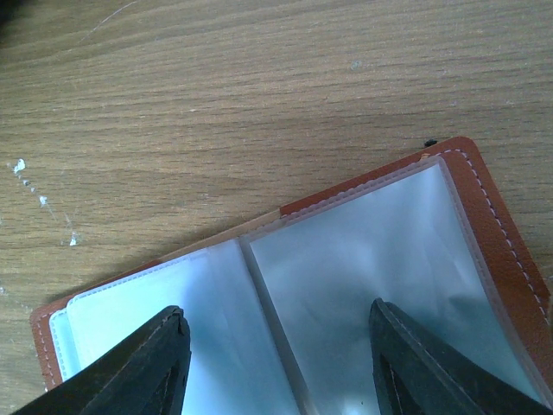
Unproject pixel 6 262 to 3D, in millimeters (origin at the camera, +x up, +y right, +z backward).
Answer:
(-21, -108, -133)

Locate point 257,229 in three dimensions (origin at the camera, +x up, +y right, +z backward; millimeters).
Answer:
(-6, -6, -106)

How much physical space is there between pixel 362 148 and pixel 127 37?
96 millimetres

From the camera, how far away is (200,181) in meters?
0.115

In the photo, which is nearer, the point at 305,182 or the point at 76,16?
the point at 305,182

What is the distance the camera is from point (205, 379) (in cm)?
10.6

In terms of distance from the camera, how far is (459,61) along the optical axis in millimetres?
97

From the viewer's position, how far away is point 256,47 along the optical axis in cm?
11.2

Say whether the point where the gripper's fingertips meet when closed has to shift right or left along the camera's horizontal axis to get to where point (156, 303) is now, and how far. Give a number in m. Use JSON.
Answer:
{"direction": "left", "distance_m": 0.040}

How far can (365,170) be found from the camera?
0.102 metres

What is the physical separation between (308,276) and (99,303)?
0.237 ft

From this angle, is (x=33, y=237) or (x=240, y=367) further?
(x=33, y=237)

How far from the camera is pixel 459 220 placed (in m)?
0.092

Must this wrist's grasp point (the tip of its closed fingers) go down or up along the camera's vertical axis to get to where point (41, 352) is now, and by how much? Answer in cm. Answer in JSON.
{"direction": "down", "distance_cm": 1.9}

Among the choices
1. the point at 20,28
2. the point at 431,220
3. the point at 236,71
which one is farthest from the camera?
the point at 20,28

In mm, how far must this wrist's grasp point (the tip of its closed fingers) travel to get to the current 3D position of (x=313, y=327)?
11

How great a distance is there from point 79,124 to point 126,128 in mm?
21

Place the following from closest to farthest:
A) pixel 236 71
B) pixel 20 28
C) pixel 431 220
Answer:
pixel 431 220 → pixel 236 71 → pixel 20 28

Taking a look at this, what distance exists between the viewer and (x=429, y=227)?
9.3 centimetres

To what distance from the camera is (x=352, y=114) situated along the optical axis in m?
0.104

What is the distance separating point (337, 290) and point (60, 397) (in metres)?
0.069

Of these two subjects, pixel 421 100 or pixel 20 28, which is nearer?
pixel 421 100

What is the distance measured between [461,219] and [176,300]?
88 millimetres

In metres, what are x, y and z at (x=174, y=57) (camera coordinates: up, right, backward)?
(0.054, -0.037, -0.119)

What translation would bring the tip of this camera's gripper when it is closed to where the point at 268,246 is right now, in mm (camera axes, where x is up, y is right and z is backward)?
(21, -3, -8)

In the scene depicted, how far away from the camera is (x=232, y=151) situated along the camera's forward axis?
11.2 centimetres
